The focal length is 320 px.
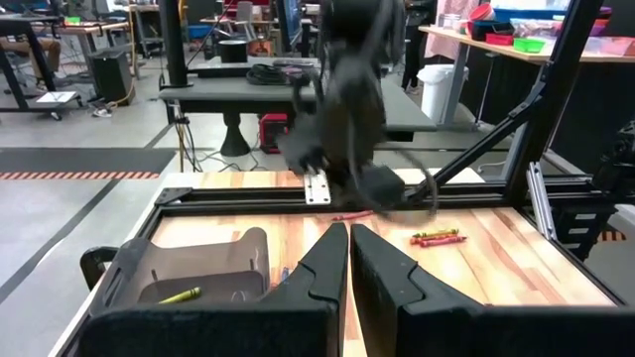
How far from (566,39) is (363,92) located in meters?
0.469

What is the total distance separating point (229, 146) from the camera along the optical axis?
2.720 metres

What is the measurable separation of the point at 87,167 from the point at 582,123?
3857 millimetres

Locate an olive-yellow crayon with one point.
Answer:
(180, 297)

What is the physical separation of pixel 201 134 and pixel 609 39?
3.021 metres

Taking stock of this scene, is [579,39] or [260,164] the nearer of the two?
[579,39]

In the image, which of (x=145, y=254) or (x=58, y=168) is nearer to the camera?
(x=145, y=254)

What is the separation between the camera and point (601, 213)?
692 millimetres

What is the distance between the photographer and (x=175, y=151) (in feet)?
9.217

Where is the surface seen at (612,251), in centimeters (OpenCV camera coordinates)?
(170.5, 40.8, 185.5)

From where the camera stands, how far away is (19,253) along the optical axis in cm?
170.2

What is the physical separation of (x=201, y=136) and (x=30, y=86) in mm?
2415

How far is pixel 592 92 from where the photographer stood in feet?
7.588

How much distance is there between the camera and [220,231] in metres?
0.586

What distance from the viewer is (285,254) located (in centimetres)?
54.1

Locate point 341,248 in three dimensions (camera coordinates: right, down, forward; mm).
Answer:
(6, 17, 84)

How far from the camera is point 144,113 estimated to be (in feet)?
11.817

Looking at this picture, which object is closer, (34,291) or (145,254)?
(145,254)
